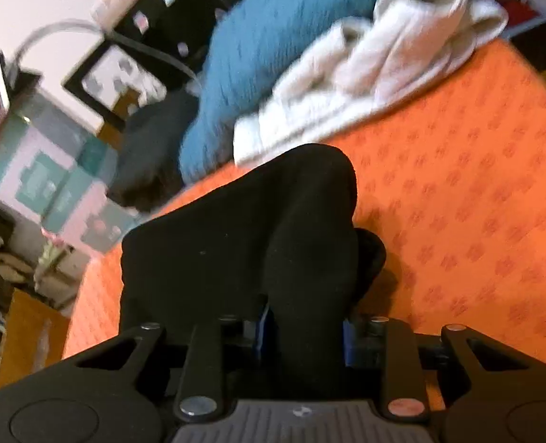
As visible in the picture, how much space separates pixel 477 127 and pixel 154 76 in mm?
848

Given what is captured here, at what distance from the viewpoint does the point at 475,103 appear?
231mm

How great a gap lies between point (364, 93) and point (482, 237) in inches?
6.62

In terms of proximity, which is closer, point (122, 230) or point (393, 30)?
point (393, 30)

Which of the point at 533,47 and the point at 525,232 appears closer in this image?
the point at 525,232

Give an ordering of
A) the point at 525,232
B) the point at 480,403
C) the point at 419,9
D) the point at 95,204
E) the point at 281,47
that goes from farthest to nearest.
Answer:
the point at 95,204 → the point at 281,47 → the point at 419,9 → the point at 525,232 → the point at 480,403

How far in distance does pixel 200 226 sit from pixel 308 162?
67mm

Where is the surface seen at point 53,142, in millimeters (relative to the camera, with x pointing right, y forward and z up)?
(-356, 485, 125)

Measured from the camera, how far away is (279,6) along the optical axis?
310 millimetres

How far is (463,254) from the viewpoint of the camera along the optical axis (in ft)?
0.61

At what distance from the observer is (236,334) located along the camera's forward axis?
0.10 meters

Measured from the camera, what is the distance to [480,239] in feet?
0.60

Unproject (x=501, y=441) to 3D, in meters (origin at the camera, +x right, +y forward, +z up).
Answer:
(0.036, 0.041, -0.037)

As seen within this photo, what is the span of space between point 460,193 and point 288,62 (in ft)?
0.64

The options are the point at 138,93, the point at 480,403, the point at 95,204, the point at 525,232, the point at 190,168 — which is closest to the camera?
the point at 480,403

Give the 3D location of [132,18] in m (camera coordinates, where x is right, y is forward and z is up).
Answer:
(-0.359, 0.730, 0.498)

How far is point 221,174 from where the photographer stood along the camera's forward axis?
448 millimetres

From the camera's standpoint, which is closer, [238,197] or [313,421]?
[313,421]

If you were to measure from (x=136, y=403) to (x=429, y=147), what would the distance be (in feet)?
0.83

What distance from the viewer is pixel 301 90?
32.0 centimetres

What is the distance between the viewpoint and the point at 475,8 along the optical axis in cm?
22.7

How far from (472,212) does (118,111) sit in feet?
2.43

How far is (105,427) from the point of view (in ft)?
0.16
